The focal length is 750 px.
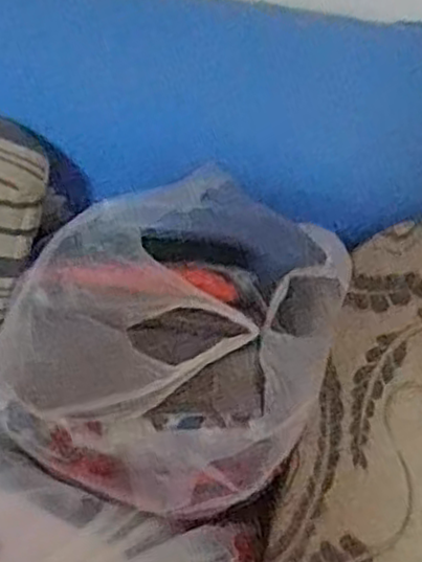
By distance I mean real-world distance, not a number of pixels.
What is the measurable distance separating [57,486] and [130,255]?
27.9 centimetres

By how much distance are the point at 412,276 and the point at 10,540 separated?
19.98 inches

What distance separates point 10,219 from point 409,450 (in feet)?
1.512

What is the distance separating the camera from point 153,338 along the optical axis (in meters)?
0.874

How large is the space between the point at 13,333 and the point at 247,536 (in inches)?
15.22

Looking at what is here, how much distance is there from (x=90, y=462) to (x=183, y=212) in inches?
12.01

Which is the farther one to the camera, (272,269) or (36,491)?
(272,269)

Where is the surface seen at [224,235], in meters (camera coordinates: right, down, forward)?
(0.015, -0.052, 0.887)

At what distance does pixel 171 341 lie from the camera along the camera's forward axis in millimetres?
873

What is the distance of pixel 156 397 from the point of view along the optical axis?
33.25 inches

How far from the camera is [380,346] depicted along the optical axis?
73.1 centimetres

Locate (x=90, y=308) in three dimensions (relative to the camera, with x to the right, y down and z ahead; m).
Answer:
(-0.141, 0.032, 0.866)

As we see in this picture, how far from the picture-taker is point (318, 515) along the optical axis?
2.282 ft

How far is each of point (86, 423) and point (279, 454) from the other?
0.217 meters

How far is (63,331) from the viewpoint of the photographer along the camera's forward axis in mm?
854

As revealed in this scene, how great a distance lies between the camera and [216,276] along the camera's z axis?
896mm

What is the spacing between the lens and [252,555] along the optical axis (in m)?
0.787

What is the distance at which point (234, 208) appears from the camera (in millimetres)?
875

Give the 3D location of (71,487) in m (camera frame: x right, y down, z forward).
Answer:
(-0.155, 0.230, 0.811)
